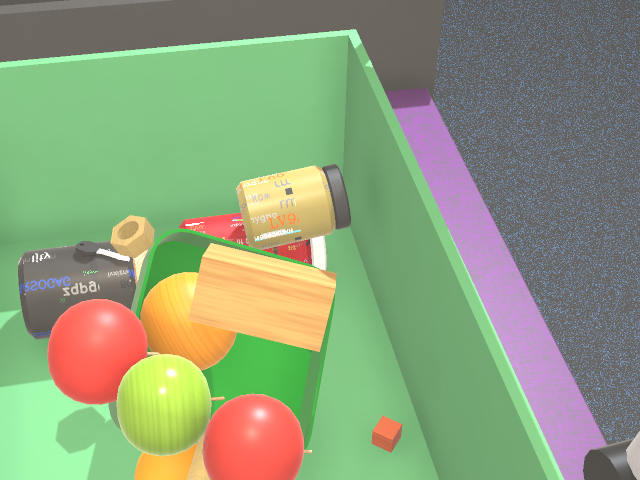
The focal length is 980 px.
Estimate the real-world distance between the block at x=386, y=434 and the key at x=96, y=249. A rough figure will do. I get 0.32 m.
Estimate the real-world distance between point x=371, y=378 and the nut at x=132, y=236. A rough figure will do. I get 0.26 m.
Estimate the real-world distance between point x=345, y=193 and point x=31, y=233. A rough figure will do. I get 0.37 m.
